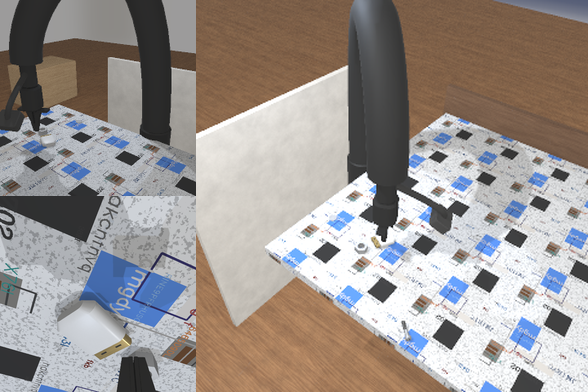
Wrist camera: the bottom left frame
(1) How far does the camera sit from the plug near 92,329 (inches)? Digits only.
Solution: 6
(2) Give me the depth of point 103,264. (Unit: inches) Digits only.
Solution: 5
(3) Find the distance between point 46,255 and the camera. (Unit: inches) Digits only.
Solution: 5
